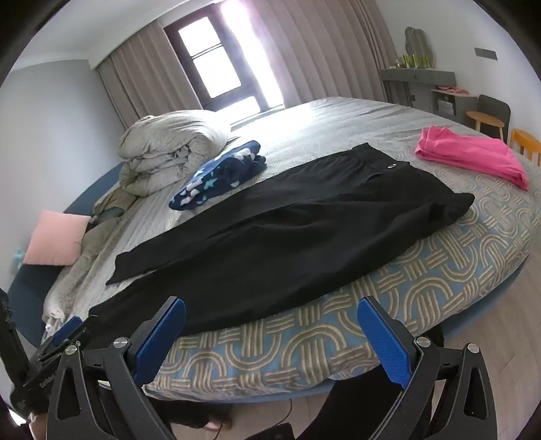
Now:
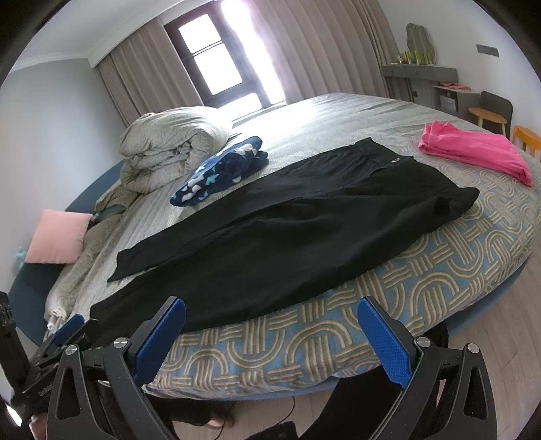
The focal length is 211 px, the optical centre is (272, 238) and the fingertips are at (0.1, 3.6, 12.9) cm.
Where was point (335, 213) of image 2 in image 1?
[332, 218]
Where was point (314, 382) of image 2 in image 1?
[311, 384]
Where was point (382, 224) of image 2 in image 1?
[378, 229]
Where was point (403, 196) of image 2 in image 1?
[398, 202]
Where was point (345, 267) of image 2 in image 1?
[342, 272]
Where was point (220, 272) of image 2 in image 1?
[219, 277]
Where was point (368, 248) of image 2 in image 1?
[363, 254]
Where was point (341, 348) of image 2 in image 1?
[336, 351]
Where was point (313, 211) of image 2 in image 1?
[310, 217]
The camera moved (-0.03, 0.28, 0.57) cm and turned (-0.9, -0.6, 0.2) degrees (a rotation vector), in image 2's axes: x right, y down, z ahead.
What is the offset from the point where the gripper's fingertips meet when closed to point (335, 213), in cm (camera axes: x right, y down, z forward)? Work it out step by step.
In image 1: (332, 218)
Lens distortion: small
Corrected for the turn = (332, 218) rotated by (0.9, 0.6, -0.2) degrees = (334, 214)
Disparity in x = 334 - 335 = -1 px, too small to triangulate
Estimated depth ≈ 29.3 cm
Right of the camera ≈ 9.2 cm
Down from the camera ≈ -3.7 cm
From the fingertips = (right, down, depth) - fingertips = (9.2, -3.7, 29.3) - (0.1, 3.6, 12.9) = (9.1, -7.3, 16.4) cm
Between the fingers? no
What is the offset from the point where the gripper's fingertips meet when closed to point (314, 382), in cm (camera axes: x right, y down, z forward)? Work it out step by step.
In image 1: (311, 384)
Lens distortion: too large to triangulate
Estimated depth ≈ 16.8 cm
Right of the camera ≈ 4.2 cm
Down from the camera ≈ 14.1 cm
From the fingertips = (right, down, depth) - fingertips = (4.2, 14.1, 16.8) - (0.1, 3.6, 12.9) = (4.1, 10.5, 3.9) cm
Between the fingers? no
